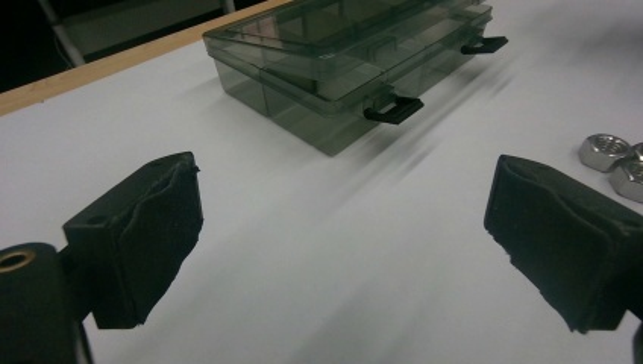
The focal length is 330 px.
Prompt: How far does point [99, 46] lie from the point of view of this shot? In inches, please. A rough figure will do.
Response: 53 in

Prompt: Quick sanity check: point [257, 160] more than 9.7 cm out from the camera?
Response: yes

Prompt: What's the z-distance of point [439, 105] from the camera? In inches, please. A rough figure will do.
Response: 10 in

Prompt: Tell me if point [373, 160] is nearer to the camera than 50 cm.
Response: yes

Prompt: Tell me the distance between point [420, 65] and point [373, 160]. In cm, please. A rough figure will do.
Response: 7 cm

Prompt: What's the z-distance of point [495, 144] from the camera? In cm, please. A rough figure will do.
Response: 21 cm

